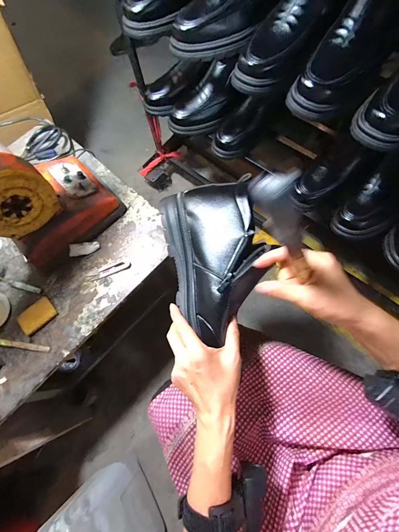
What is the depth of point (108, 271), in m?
0.559
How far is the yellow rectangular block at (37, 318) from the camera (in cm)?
52.8
